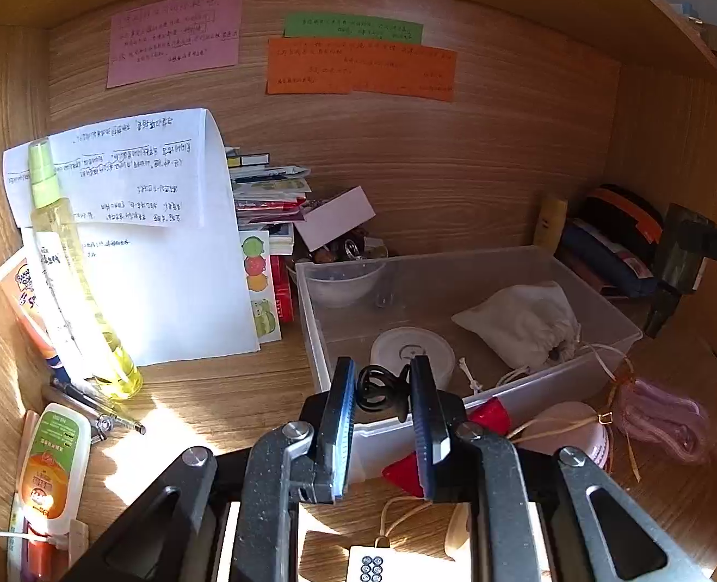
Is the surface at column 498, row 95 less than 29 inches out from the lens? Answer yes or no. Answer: Yes.
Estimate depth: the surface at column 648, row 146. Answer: It's 32.5 centimetres away.
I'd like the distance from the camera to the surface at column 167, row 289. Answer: 23.9 centimetres, roughly.
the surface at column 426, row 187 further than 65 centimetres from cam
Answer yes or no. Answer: No.
